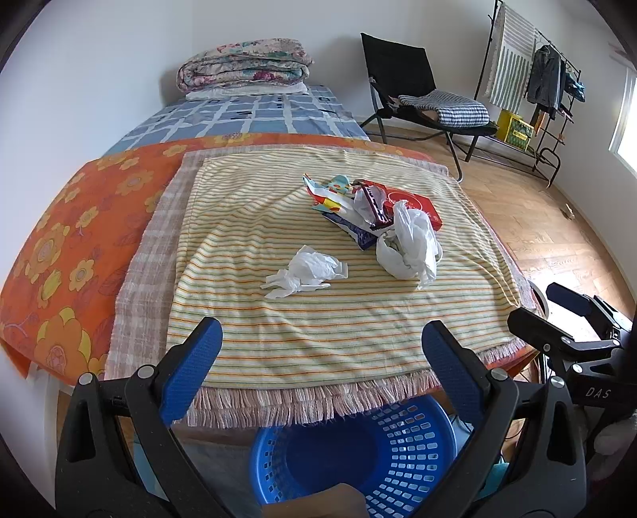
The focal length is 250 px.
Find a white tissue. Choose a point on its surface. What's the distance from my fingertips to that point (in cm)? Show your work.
Where the fingertips would meet: at (319, 315), depth ≈ 13.1 cm
White tissue: at (308, 268), depth ≈ 26.0 cm
Forward = object depth - fingertip depth = 26.0 - 13.1 = 12.9 cm
Right of the fingertips ≈ -1.1 cm
Down from the fingertips ≈ -1.7 cm
Distance = √(forward² + right² + down²) = √(12.9² + (-1.1)² + (-1.7)²) = 13.1 cm
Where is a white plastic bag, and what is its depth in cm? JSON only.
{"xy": [408, 249], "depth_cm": 28.0}
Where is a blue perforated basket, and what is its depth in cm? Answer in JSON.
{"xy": [392, 452], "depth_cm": 32.7}
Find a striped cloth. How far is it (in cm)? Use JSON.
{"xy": [249, 218], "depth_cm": 34.6}
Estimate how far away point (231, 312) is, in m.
0.249
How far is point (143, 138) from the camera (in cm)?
66.7
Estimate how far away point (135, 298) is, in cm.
23.9
